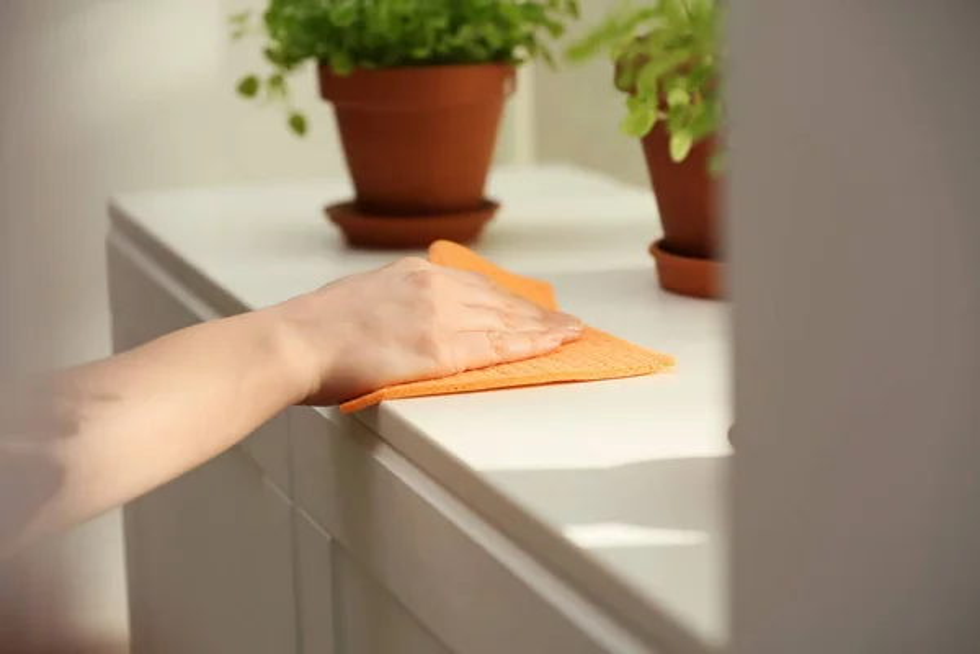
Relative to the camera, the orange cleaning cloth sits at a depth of 136 cm.
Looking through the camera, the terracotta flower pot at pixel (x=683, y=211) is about 157 cm away.
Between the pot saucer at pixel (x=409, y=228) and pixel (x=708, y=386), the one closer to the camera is pixel (x=708, y=386).
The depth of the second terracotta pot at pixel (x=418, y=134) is 174 cm.
